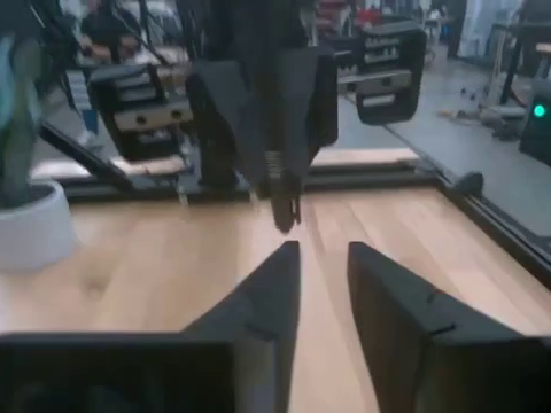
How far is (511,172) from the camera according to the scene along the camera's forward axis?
267.4cm

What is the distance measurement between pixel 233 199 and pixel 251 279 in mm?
517

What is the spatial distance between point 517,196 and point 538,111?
1045mm

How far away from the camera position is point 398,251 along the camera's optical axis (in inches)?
18.23

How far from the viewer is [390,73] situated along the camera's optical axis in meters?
0.211

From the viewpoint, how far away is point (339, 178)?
622mm

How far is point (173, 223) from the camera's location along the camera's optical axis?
1.736 feet

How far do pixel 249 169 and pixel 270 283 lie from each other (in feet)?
0.288

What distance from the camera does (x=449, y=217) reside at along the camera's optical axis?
0.536 metres

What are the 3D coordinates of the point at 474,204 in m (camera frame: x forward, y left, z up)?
(0.536, -0.293, 0.003)

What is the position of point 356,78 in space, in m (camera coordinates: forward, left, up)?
(0.211, -0.047, 0.073)

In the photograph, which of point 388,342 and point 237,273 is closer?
point 388,342

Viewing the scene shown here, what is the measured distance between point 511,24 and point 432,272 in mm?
3801

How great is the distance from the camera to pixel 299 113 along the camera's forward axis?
0.557 ft

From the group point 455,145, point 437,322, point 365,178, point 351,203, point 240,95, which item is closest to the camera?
point 437,322

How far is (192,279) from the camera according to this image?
0.421m

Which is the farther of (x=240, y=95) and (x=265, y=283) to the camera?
(x=240, y=95)

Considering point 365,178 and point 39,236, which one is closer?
point 39,236

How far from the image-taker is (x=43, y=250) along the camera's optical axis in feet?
1.433

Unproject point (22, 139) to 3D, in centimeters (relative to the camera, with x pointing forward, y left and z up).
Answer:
(39.5, 26.4, 7.0)

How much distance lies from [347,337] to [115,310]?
0.755 ft

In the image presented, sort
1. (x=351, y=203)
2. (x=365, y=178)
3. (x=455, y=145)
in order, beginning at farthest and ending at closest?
(x=455, y=145)
(x=365, y=178)
(x=351, y=203)

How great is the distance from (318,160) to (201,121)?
1.763 ft
